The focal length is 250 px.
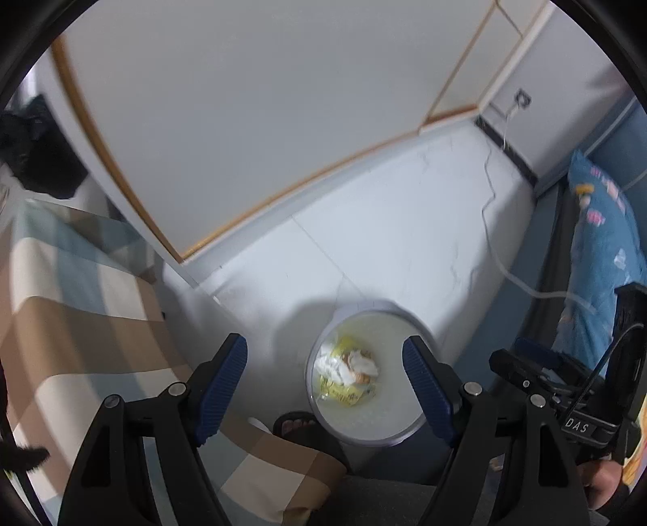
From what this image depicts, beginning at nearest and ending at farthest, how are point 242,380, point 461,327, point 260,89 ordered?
point 260,89, point 242,380, point 461,327

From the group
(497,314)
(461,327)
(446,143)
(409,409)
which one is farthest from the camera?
(446,143)

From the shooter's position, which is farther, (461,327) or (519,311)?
(461,327)

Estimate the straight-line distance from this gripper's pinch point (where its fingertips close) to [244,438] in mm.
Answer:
179

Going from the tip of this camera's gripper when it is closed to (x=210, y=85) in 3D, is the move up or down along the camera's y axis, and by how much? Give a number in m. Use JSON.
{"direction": "up", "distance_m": 0.226}

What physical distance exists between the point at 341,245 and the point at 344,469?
49.9 cm

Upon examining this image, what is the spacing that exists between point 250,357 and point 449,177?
0.891 metres

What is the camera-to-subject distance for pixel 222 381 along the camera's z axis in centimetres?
8.2

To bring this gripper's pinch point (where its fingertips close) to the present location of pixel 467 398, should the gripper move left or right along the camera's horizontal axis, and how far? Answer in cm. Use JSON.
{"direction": "right", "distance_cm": 4.8}

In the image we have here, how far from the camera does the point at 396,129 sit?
1.889 feet

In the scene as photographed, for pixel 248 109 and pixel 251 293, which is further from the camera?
pixel 251 293

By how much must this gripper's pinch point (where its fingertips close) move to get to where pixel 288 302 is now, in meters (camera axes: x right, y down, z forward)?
(-0.077, 0.024, 0.417)

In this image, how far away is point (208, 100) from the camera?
19.3cm

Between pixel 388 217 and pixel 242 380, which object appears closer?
pixel 242 380

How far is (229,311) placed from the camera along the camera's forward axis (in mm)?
515

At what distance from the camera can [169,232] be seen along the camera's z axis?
0.322 m

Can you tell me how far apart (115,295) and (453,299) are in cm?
72.8

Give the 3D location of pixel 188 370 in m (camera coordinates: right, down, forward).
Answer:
(-0.158, 0.111, 0.247)

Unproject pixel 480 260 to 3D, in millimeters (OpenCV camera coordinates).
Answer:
(515, -49, 699)

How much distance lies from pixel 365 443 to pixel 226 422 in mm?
174

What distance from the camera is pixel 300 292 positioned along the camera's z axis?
1.835ft

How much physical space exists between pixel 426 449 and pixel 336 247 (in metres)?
0.496

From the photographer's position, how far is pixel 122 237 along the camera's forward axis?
291 mm

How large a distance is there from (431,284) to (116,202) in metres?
0.689

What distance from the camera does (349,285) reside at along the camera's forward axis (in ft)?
1.926

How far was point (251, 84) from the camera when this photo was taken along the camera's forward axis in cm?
21.2

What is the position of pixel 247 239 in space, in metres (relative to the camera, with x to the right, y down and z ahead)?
(-0.169, -0.081, 0.539)
